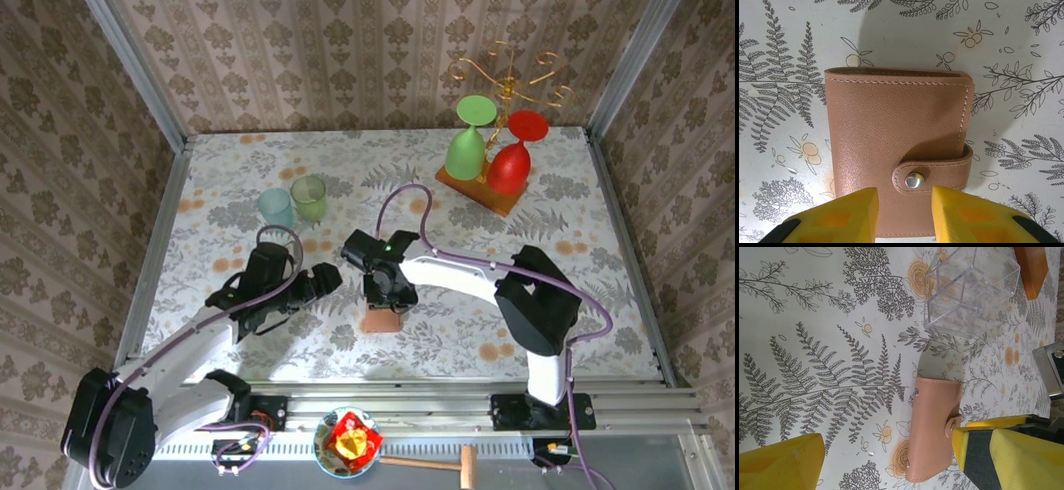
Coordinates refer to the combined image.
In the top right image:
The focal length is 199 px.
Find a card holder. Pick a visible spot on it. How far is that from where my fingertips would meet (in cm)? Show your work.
Where the fingertips would meet: pixel (905, 196), depth ≈ 9.3 cm
Card holder: pixel (896, 136), depth ≈ 9.8 cm
Forward = object depth - fingertip depth = 9.8 - 9.3 = 0.5 cm
Right of the fingertips ≈ -0.5 cm
Down from the fingertips ≈ -2.8 cm
Total distance = √(forward² + right² + down²) = √(0.5² + (-0.5)² + (-2.8)²) = 2.9 cm
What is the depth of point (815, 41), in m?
0.108
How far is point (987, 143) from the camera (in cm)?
12.2
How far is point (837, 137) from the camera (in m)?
0.102
